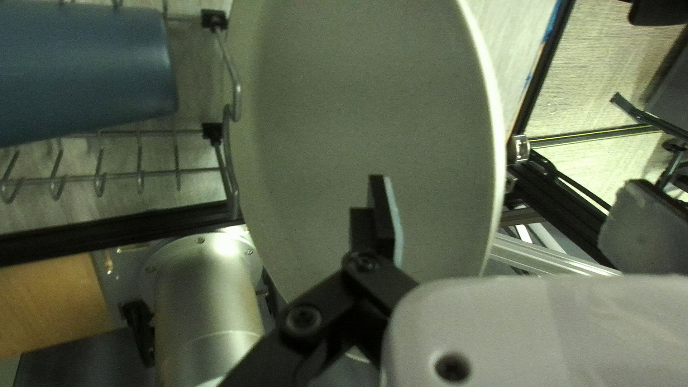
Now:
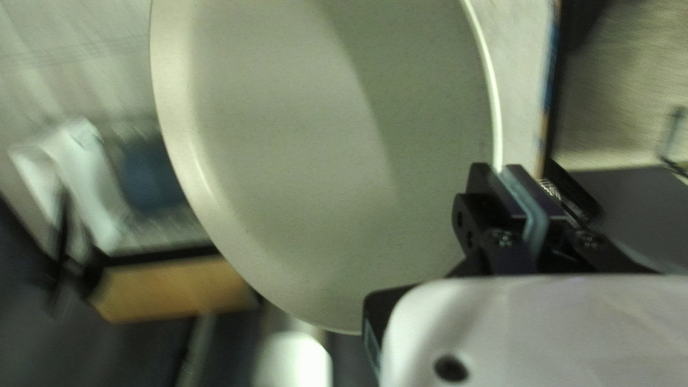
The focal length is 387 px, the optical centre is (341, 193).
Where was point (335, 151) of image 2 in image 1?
out of view
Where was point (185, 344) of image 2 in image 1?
out of view
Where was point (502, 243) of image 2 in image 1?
on the gripper
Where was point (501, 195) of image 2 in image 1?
on the gripper
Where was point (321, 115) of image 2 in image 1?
out of view
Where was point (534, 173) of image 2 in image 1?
[512, 123]
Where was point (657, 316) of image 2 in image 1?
on the gripper
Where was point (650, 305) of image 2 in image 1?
on the gripper
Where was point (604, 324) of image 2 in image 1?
on the gripper
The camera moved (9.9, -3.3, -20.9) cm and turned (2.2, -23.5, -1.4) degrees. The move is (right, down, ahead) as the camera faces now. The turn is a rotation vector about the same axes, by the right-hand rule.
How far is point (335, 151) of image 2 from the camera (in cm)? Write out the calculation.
Match in image 1: out of view, so can't triangulate
Depth ≈ 23.5 cm
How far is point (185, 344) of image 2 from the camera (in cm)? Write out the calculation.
Match in image 1: out of view, so can't triangulate
Depth ≈ 86.8 cm
